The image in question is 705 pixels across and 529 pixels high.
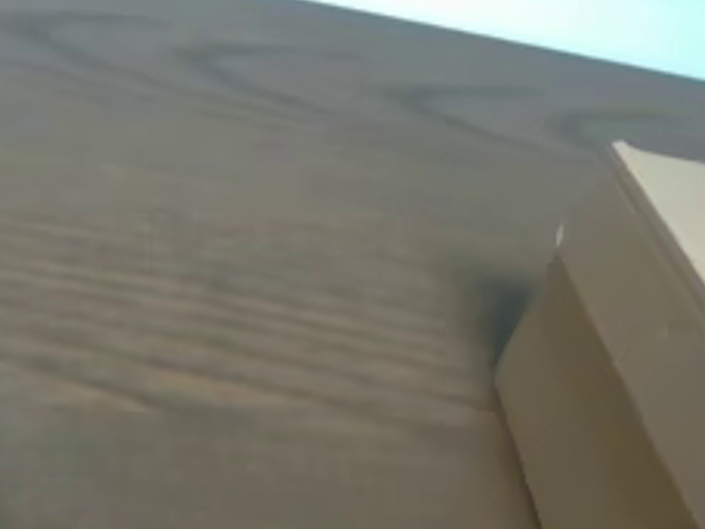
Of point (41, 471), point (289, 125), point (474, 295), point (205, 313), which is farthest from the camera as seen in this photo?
point (289, 125)

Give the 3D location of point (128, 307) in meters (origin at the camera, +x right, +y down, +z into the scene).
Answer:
(-0.079, 0.015, 0.347)

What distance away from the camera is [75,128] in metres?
0.43

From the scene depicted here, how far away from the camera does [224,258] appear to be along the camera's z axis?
384 millimetres

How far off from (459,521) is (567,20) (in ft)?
1.34

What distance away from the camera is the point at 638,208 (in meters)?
0.29

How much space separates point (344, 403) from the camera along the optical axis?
0.34 metres

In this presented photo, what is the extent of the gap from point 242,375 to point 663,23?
42.7 centimetres

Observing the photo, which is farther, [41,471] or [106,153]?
[106,153]

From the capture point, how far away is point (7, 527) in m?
0.26

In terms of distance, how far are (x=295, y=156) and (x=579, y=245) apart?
0.18 meters

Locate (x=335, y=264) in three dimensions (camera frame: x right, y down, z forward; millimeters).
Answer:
(-8, 1, 403)

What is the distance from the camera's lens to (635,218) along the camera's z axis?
0.29 m

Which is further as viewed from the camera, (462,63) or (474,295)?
(462,63)

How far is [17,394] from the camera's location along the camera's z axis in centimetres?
29.9

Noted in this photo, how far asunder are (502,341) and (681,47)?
1.136 ft

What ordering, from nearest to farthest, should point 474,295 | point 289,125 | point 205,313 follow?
1. point 205,313
2. point 474,295
3. point 289,125

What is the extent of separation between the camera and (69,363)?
31.6 centimetres

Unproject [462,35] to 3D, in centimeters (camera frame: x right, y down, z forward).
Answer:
(6.3, -13.5, 62.8)

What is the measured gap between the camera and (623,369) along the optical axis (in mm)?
281

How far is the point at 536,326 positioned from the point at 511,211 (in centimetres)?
13.5

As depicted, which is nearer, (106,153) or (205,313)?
(205,313)

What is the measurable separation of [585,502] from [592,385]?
3.5 cm
